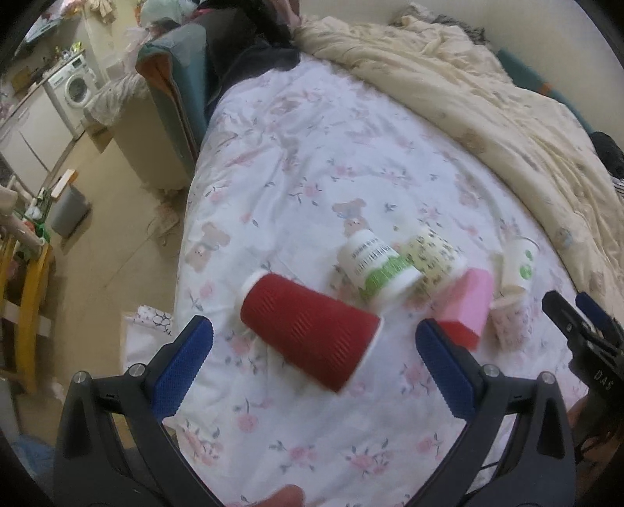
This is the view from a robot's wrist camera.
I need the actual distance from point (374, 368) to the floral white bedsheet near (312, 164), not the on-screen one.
about 30.1 cm
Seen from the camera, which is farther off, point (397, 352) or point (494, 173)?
point (494, 173)
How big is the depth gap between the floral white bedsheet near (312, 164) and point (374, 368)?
about 11.9 cm
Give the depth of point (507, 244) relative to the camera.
about 29.1 cm
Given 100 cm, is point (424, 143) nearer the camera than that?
yes
